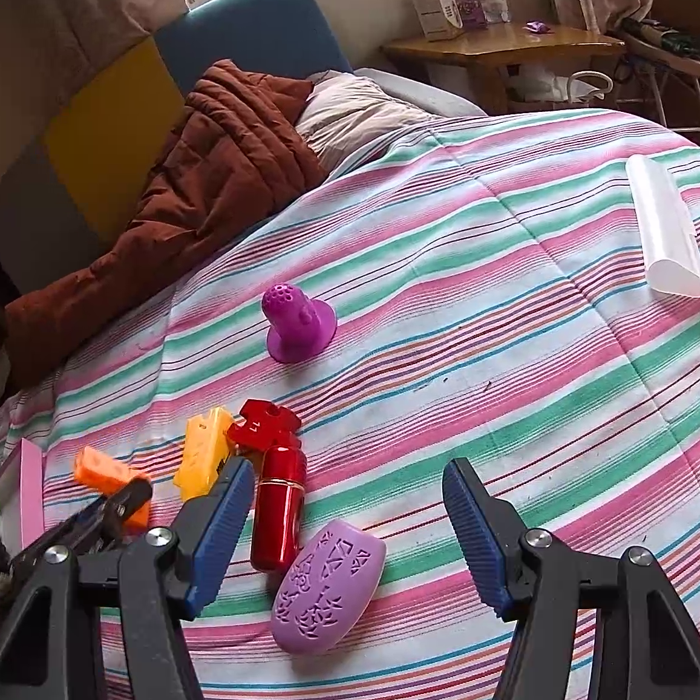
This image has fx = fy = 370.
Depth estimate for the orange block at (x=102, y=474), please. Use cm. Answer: 20.1 centimetres.
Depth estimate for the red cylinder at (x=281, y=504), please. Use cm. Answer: 18.0 centimetres.
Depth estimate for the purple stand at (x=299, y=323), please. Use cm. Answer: 24.8 centimetres.
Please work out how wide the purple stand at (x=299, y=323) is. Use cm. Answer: 4.9 centimetres.
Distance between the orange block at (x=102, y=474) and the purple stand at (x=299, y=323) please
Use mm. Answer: 172 millimetres.
